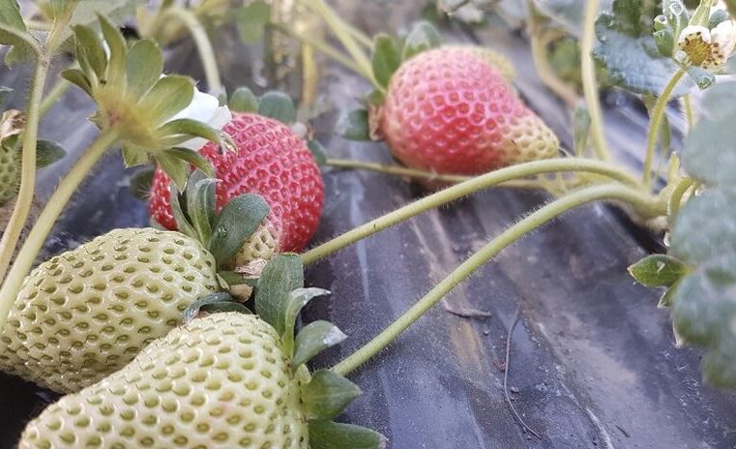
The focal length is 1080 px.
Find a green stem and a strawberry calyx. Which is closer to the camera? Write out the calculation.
Green stem: pixel (464, 193), depth ≈ 21.7 cm
Strawberry calyx: pixel (138, 101), depth ≈ 18.3 cm
Comparison: 18.3 < 21.7
Closer: strawberry calyx
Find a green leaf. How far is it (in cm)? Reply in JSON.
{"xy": [278, 288], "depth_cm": 18.8}
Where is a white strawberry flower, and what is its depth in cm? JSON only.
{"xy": [204, 115], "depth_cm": 18.7}
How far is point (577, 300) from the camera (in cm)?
24.1
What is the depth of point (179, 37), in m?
0.325
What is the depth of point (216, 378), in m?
0.170
